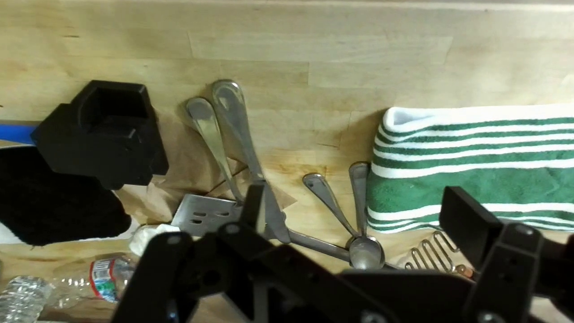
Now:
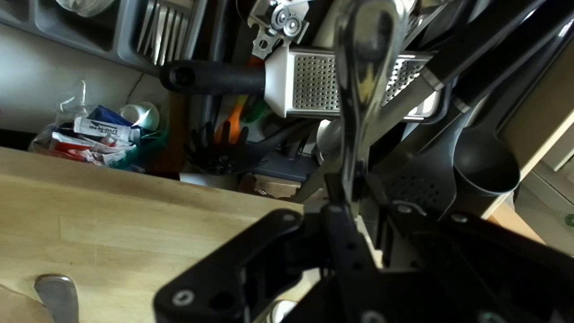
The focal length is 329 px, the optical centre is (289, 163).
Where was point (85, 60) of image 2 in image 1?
out of view
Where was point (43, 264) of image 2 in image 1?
[187, 87]
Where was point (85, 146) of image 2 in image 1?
hidden
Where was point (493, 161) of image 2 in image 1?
out of view
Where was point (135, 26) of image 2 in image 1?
out of view
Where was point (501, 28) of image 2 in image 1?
out of view
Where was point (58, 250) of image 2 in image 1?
[194, 71]
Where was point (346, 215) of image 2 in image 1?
on the gripper
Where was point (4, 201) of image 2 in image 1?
[148, 23]
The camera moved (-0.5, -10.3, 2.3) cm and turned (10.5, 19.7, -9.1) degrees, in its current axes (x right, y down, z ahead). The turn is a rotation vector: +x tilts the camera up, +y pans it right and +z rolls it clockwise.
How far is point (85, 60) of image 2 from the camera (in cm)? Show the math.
Same point in image 1: out of view, so can't triangulate
Depth by eye ≈ 30.8 cm
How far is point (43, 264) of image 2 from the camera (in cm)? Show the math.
Same point in image 1: (187, 87)
Lens distortion: small
With the camera's turn undone = (187, 87) rotated by (-10.5, -19.7, 9.1) degrees = (60, 114)
Disparity in y = 114 − 264 = -150 px
Pixels from centre = 114 − 163 = -49 px
Depth = (focal length × move down − pixels from centre × move ahead) ÷ disparity = (329 × (-10.3) − (-49) × 2.3) ÷ (-150) = (-3388.7 − (-112.7)) ÷ (-150) = -3276 ÷ (-150) = 21.8 cm
